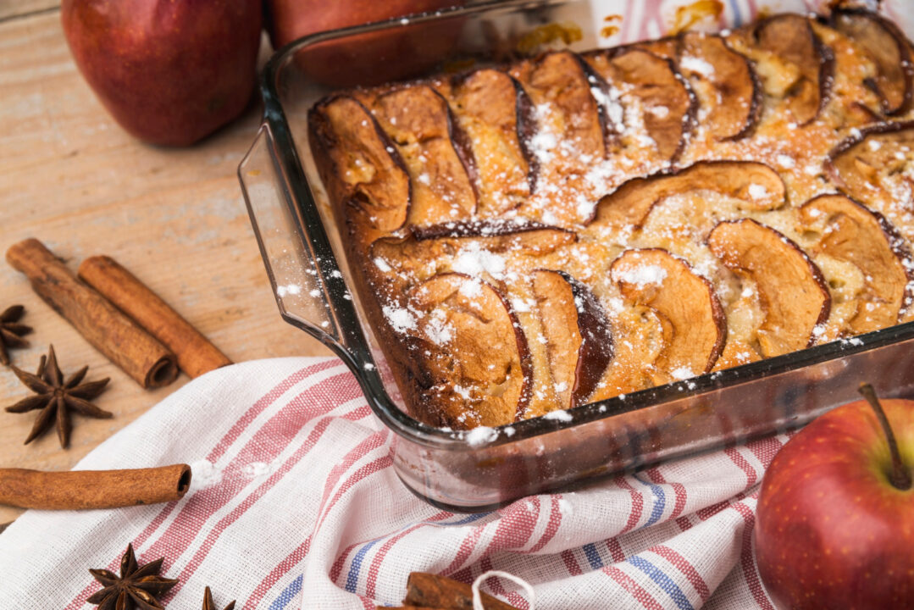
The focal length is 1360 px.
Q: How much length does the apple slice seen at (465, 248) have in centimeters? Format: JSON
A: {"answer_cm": 6.9}
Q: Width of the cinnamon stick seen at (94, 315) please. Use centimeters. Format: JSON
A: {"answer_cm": 1.4}
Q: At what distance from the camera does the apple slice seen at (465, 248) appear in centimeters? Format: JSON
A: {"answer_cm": 45.7}
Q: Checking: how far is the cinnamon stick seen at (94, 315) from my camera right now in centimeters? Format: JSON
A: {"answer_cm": 46.7}
